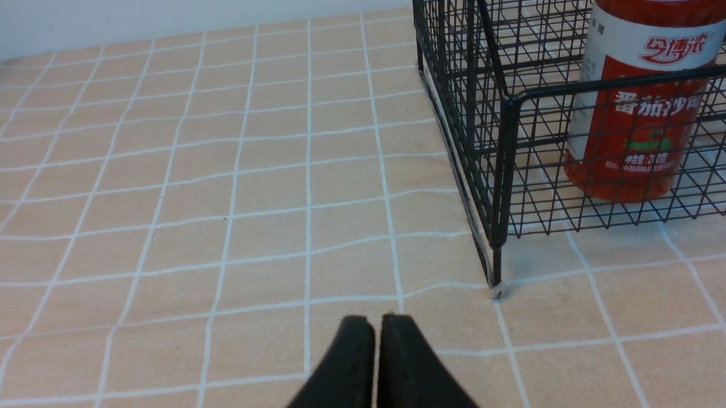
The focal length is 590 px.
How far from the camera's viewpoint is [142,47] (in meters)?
0.546

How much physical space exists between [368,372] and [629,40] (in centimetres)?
19.0

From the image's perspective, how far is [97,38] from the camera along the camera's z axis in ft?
1.817

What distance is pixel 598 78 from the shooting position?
24.5 centimetres

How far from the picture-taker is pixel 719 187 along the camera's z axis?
0.329 meters

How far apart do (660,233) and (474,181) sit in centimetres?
10.0

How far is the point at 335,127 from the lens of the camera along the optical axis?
418mm

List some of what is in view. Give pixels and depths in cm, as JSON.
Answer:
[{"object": "sauce bottle", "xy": [646, 93], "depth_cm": 23.4}, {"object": "checked tablecloth", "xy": [140, 198], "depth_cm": 37.9}]

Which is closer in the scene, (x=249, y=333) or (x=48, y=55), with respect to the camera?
(x=249, y=333)

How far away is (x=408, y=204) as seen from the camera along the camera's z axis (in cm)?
34.9

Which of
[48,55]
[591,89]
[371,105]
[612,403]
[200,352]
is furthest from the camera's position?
[48,55]

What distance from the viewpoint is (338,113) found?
0.432 m

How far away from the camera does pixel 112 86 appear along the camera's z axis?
496 mm

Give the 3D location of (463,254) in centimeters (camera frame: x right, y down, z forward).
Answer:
(5.4, 2.7, 31.4)

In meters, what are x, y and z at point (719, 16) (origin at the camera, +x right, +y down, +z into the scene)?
(0.129, -0.068, 0.215)

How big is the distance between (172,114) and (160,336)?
0.215 metres

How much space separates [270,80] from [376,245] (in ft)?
0.705

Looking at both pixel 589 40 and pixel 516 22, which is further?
pixel 516 22
